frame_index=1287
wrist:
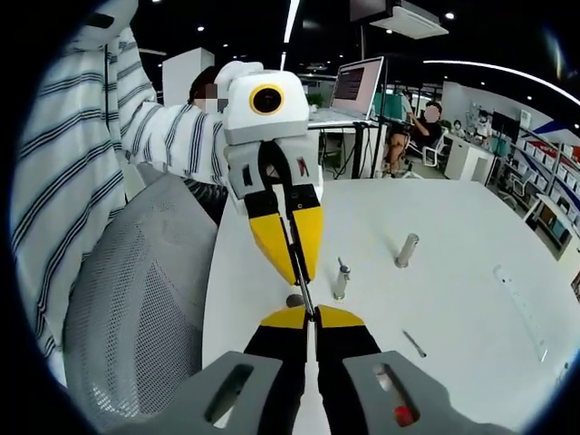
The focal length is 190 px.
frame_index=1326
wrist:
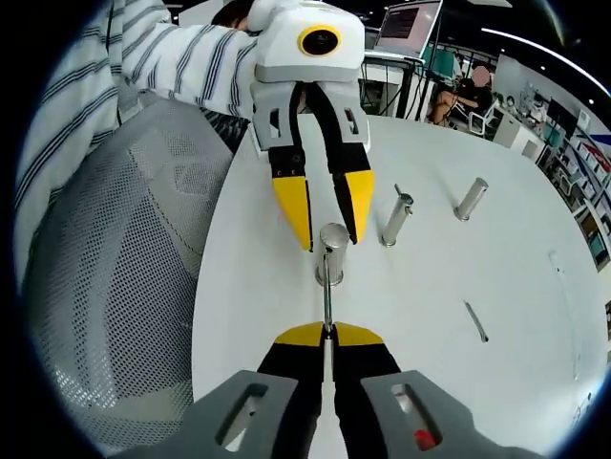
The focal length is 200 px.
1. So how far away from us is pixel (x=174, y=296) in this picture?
around 17.2 centimeters
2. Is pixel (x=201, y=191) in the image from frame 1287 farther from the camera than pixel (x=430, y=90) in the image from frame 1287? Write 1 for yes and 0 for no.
0
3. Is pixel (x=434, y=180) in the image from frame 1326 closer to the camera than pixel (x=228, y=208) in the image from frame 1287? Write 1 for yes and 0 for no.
1
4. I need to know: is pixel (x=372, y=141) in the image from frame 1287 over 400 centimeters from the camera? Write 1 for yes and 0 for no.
0
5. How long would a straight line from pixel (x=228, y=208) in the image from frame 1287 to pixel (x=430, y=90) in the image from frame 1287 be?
around 656.1 centimeters
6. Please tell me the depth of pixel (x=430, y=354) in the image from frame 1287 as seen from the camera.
around 16.8 centimeters
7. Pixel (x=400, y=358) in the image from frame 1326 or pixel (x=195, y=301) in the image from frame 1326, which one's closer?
pixel (x=400, y=358) in the image from frame 1326
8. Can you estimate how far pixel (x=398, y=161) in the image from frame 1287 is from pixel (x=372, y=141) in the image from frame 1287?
around 49.6 centimeters
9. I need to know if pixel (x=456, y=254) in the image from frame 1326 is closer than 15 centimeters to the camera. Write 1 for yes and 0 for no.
0
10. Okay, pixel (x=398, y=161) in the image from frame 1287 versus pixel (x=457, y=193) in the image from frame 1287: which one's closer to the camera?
pixel (x=457, y=193) in the image from frame 1287
